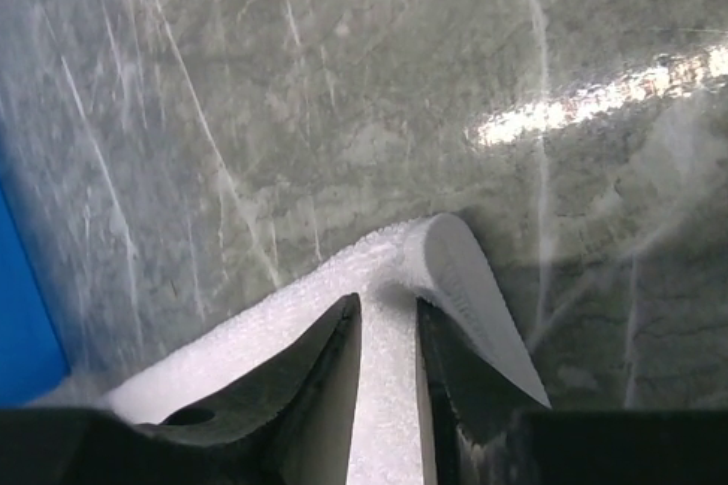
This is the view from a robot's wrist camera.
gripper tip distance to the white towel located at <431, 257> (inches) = 0.9
